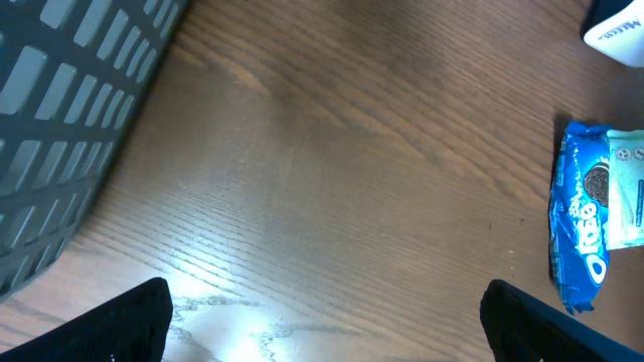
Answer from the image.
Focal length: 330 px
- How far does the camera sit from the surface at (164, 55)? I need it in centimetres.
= 27.1
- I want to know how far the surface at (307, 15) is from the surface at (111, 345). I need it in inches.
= 11.4
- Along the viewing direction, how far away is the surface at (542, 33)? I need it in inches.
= 13.4
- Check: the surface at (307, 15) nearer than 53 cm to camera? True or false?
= true
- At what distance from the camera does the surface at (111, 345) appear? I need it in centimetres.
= 7.3
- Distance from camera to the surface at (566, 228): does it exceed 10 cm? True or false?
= true
